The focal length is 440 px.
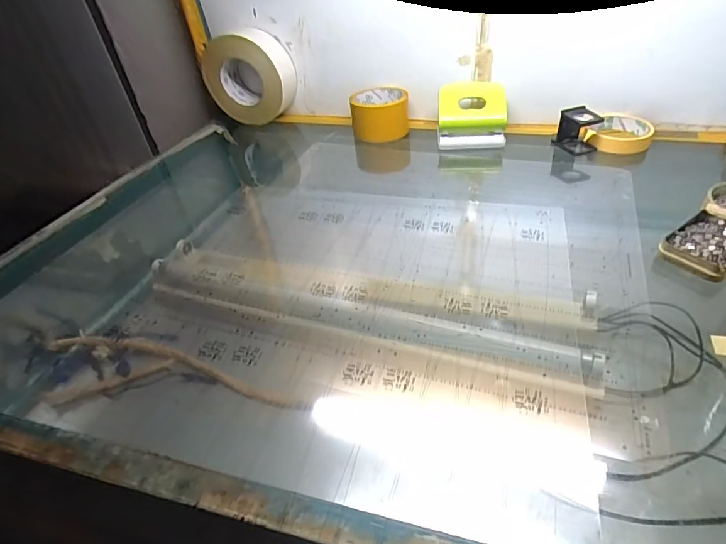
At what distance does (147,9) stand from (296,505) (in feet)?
2.97

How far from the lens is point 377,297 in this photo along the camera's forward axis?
41.0 cm

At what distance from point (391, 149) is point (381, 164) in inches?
1.23

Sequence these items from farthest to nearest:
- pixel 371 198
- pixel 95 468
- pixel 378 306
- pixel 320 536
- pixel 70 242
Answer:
1. pixel 70 242
2. pixel 371 198
3. pixel 378 306
4. pixel 95 468
5. pixel 320 536

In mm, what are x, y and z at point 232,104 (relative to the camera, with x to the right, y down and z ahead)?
(-221, -289, 781)

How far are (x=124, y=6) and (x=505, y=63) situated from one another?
68.4cm

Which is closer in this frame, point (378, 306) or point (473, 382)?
point (473, 382)

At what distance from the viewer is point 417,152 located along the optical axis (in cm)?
76.0

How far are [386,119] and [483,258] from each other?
1.133ft

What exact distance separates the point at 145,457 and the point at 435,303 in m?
0.25

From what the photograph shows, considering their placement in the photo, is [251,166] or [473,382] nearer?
[473,382]

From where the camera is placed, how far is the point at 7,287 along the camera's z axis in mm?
532

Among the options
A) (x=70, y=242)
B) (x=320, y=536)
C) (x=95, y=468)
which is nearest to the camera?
(x=320, y=536)

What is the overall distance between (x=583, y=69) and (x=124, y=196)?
71.3 centimetres

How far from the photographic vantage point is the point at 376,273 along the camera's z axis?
437 mm

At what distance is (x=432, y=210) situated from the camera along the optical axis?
51.7 centimetres

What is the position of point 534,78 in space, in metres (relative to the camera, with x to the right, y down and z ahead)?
(0.267, -0.299, 0.658)

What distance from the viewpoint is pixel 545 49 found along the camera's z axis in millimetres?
631

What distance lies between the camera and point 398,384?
0.33 metres

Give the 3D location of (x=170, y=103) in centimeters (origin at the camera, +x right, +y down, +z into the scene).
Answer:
(-39.5, -35.1, 95.4)

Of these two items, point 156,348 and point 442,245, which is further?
point 156,348

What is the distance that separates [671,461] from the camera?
1.367 feet

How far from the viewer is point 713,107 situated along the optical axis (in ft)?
1.97
